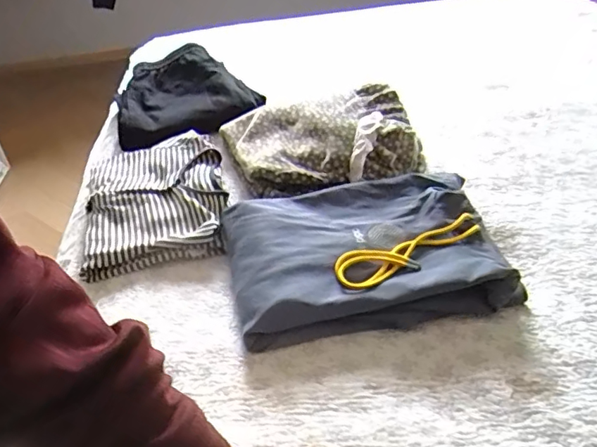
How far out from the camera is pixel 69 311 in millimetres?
305

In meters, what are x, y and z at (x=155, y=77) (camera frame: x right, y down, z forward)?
(-0.304, -0.311, 1.123)

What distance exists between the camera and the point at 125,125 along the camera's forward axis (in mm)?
971

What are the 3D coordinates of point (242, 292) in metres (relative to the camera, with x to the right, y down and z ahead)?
(-0.067, 0.081, 0.632)

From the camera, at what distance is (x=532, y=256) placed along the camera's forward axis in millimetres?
708

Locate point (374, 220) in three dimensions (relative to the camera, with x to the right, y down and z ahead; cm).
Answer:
(9.9, -0.4, 71.0)

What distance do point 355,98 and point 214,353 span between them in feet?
1.785

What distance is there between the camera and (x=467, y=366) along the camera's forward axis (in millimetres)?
576

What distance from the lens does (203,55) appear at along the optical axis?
1111 mm

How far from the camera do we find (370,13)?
5.248 ft

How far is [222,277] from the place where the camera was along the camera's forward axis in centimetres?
69.5

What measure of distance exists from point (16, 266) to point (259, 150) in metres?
0.590

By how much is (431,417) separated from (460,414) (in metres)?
0.031

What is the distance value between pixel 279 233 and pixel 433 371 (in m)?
0.243

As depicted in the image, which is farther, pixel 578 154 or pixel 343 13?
pixel 343 13

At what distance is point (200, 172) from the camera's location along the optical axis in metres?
0.840

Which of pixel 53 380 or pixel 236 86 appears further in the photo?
pixel 236 86

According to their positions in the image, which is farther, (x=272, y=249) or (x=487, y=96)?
(x=487, y=96)

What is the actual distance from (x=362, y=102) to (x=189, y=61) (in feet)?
1.325

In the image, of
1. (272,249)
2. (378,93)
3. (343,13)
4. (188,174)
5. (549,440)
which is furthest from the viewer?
(343,13)

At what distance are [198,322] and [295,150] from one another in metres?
0.328

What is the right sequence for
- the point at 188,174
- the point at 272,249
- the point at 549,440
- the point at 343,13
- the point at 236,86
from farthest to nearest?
the point at 343,13
the point at 236,86
the point at 188,174
the point at 272,249
the point at 549,440

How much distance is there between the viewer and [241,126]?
35.85 inches
